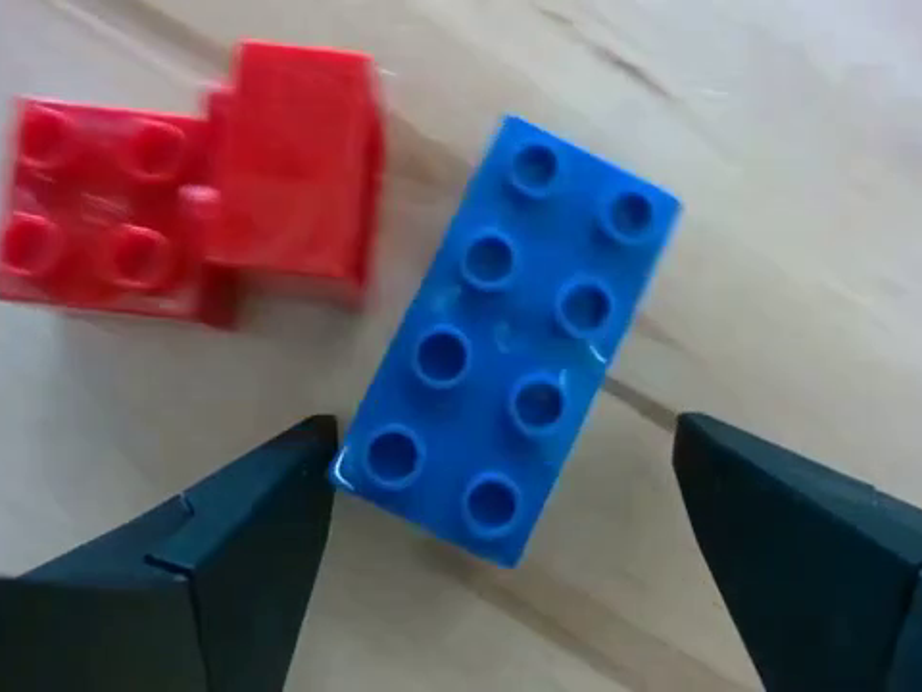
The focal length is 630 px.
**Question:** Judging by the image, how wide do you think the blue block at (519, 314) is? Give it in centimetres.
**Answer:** About 2.8 centimetres

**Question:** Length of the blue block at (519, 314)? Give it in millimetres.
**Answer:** About 56 millimetres

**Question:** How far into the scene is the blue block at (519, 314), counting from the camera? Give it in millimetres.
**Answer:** About 87 millimetres

